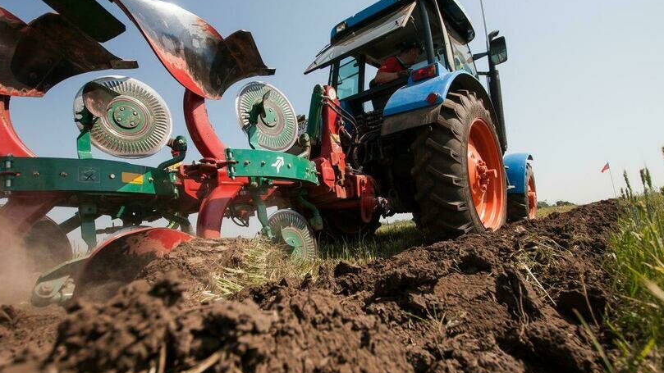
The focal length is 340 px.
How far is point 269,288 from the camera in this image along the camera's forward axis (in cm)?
126

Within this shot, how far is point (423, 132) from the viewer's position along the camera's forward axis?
2.71 m

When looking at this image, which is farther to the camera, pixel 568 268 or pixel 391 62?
pixel 391 62

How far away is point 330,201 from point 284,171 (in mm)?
758

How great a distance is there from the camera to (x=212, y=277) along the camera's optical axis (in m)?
1.59

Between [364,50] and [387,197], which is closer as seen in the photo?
[387,197]

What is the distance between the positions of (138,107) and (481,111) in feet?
9.69

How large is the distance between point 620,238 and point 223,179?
2.31m

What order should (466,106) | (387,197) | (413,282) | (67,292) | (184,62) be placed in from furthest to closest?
(387,197)
(466,106)
(184,62)
(67,292)
(413,282)

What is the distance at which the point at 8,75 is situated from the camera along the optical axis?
2.19m

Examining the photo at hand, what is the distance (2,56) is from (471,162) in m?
3.60

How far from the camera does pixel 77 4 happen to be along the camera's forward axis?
7.14ft

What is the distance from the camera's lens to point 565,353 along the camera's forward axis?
88 centimetres

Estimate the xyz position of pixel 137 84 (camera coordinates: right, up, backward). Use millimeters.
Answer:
(-1439, 759, -2495)

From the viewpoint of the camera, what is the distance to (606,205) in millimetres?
5144

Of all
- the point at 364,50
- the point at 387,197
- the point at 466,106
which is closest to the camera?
the point at 466,106

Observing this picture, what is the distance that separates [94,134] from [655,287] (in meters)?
2.75

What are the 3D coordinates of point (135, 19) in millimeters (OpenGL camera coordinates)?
(-1175, 1002, -2022)

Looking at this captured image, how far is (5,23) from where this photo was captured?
221cm

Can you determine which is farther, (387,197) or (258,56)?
(387,197)

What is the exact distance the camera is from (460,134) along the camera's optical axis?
2.74 meters

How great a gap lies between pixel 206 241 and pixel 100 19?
69.8 inches

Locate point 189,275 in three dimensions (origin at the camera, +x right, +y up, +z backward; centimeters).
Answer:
(-65, -40, -153)
